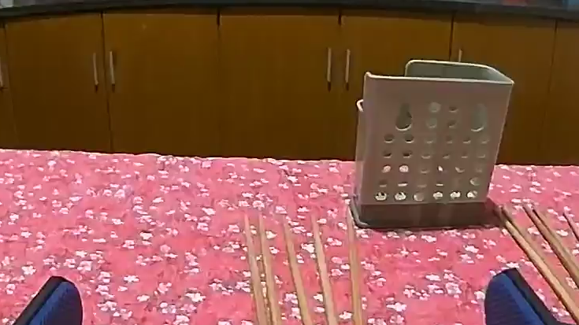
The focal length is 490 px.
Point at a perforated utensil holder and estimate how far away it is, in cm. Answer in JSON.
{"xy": [432, 126], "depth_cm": 40.7}
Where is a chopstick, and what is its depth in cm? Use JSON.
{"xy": [295, 271], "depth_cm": 37.3}
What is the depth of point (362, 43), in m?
1.524
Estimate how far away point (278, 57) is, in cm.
152.9
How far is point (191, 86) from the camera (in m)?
1.549
